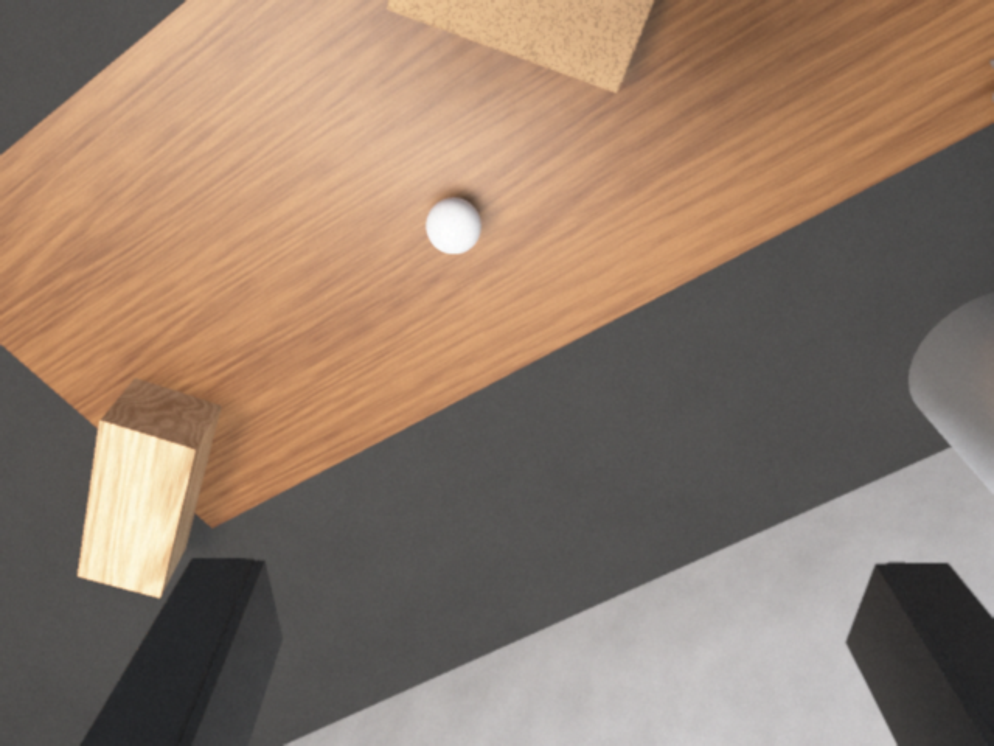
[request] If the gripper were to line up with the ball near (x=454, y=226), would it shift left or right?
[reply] Left.
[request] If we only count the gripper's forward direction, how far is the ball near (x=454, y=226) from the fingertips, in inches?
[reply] Roughly 8.8 inches.
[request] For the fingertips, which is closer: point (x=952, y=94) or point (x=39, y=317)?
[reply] Point (x=952, y=94).
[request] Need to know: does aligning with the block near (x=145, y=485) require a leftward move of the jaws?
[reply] Yes.
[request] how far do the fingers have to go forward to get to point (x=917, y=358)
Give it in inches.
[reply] Roughly 9.8 inches.
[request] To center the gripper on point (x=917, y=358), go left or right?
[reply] Right.
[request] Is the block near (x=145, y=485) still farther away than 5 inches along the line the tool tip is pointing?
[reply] Yes.
